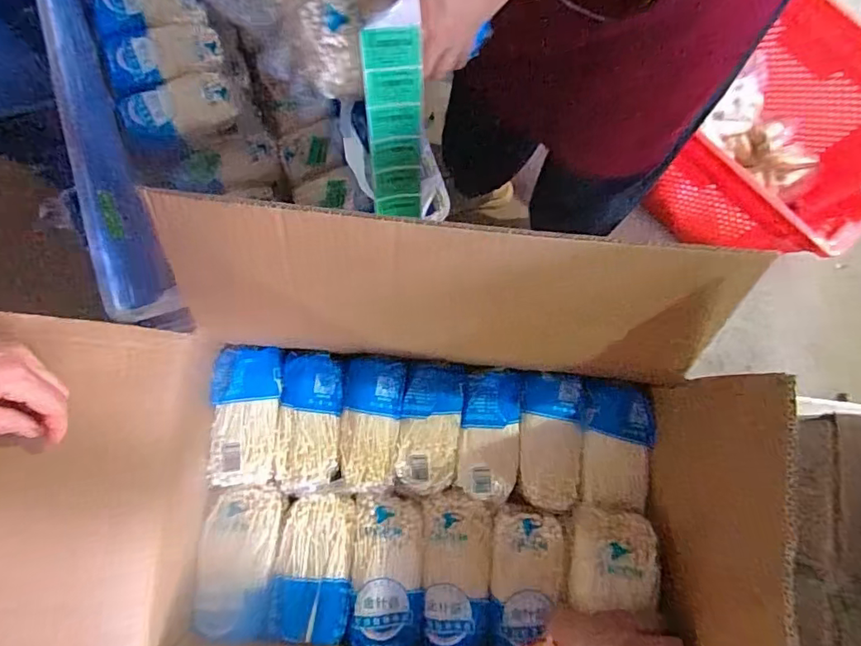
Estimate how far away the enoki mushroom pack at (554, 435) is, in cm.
59.4
